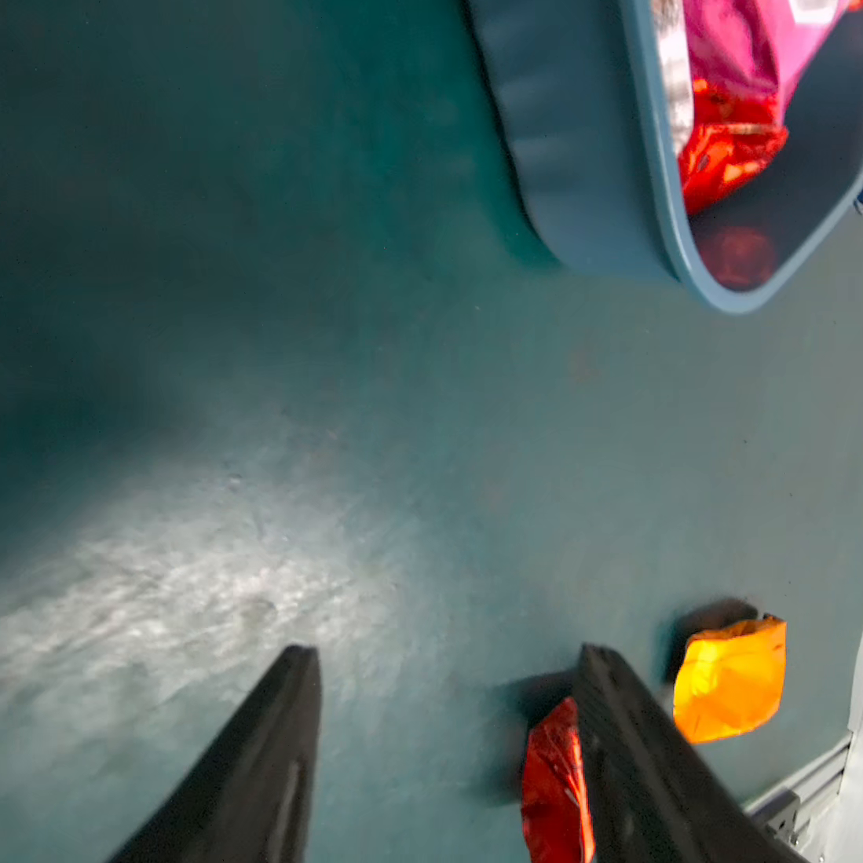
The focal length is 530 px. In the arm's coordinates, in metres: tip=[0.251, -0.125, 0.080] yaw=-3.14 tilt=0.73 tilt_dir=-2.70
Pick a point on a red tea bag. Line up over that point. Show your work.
Red tea bag: at (554, 788)
Where the gripper would land: (297, 539)
Error right in the image ≈ 0.096 m
Error up in the image ≈ -0.126 m
Image right, in the arm's axes = (cos(yaw), sin(yaw)) = (cos(-3.14), sin(-3.14)) = (-1.000, -0.002)
Image up, in the arm's axes = (-sin(yaw), cos(yaw)) = (0.002, -1.000)
Move = error right × image right + error up × image up = 0.096 × (-1.000, -0.002) + (-0.126) × (0.002, -1.000) = (-0.096, 0.126) m
New position = tip + move = (0.251, -0.125) + (-0.096, 0.126) = (0.155, 0.001) m
Length of the move = √((-0.096)² + 0.126²) = 0.158 m
Lined up to begin with (within 0.02 m)? 0.158 ≥ 0.02, so no
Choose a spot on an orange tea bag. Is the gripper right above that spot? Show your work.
Orange tea bag: at (729, 680)
Where the gripper would land: (297, 539)
Error right in the image ≈ 0.259 m
Error up in the image ≈ -0.158 m
Image right, in the arm's axes = (cos(yaw), sin(yaw)) = (cos(-3.14), sin(-3.14)) = (-1.000, -0.002)
Image up, in the arm's axes = (-sin(yaw), cos(yaw)) = (0.002, -1.000)
Move = error right × image right + error up × image up = 0.259 × (-1.000, -0.002) + (-0.158) × (0.002, -1.000) = (-0.259, 0.157) m
New position = tip + move = (0.251, -0.125) + (-0.259, 0.157) = (-0.008, 0.032) m
Length of the move = √((-0.259)² + 0.157²) = 0.303 m
Lined up (within 0.02 m)? 0.303 ≥ 0.02, so no
